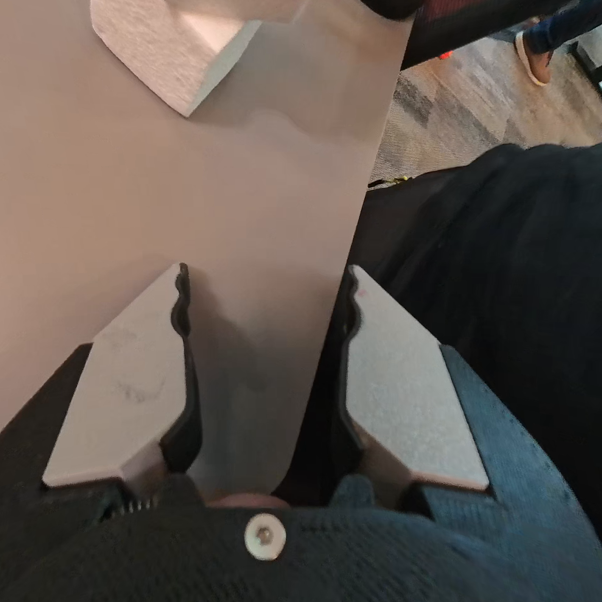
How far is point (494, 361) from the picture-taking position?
0.563 feet

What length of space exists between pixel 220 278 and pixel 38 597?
5.10 inches

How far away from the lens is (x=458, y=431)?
0.238 feet

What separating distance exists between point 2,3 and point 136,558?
18.5 cm

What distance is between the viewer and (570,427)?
149 mm

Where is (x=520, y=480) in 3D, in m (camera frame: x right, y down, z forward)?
(0.038, 0.032, 0.065)

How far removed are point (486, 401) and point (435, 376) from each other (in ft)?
0.036

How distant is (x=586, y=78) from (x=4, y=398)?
324.5 centimetres

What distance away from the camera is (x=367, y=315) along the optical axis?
104 mm

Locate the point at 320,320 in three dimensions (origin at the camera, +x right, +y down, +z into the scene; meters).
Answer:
(0.010, 0.010, 0.194)

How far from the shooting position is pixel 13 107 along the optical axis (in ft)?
0.383

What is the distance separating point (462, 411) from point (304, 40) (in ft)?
0.686

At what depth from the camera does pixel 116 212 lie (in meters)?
0.136

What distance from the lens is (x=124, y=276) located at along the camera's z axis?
0.137 meters

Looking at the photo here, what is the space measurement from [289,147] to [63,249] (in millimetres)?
123

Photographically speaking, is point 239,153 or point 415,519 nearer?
point 415,519

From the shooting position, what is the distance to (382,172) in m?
1.362

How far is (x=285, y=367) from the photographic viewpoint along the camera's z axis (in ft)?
0.589

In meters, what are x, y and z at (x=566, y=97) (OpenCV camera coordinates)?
(1.541, -1.203, 2.172)
